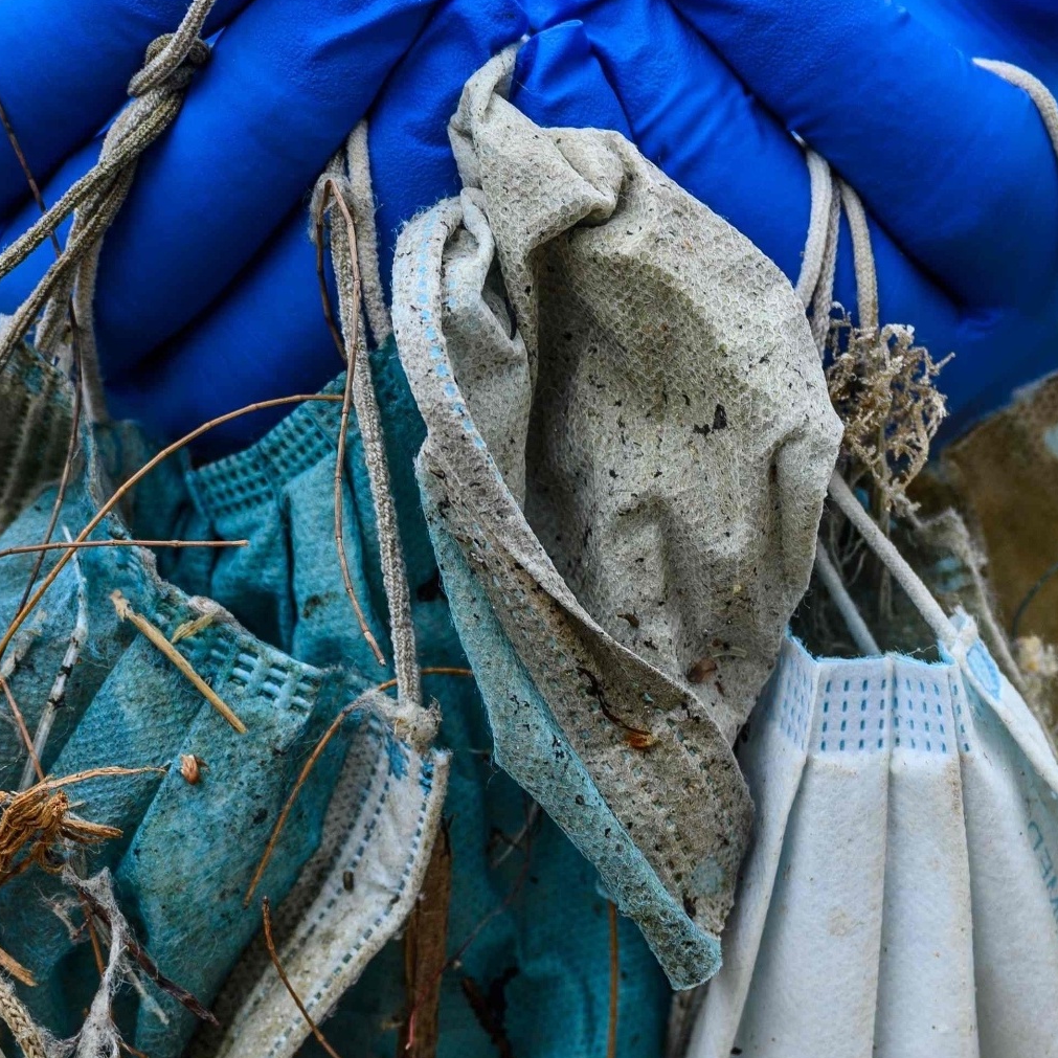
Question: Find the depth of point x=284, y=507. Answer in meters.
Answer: Estimated at 0.524 m.

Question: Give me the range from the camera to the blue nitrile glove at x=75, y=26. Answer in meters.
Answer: Maybe 0.503 m.

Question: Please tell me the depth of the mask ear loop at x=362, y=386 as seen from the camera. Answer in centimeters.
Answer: It's 50.6 cm away.

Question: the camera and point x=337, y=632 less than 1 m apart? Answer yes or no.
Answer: Yes.

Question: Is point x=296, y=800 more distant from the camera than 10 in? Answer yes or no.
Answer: Yes.

